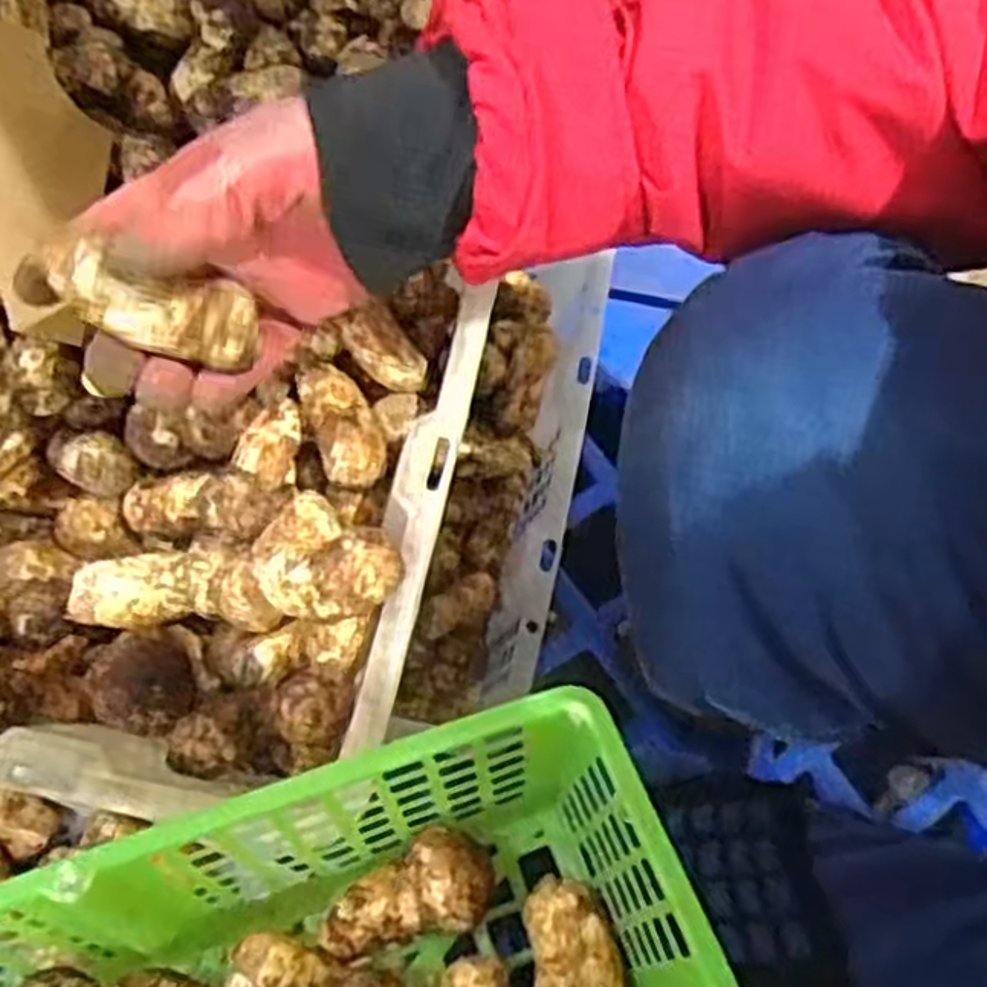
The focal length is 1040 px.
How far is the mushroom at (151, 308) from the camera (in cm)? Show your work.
Edges: (45, 272), (259, 337)
Physical size ≈ 7.8 cm
Size in pixels = √((259 - 45)² + (337 - 272)²) = 224 px
Depth = focal length · physical size / size in pixels = 1040 · 7.8 / 224 = 36.2 cm
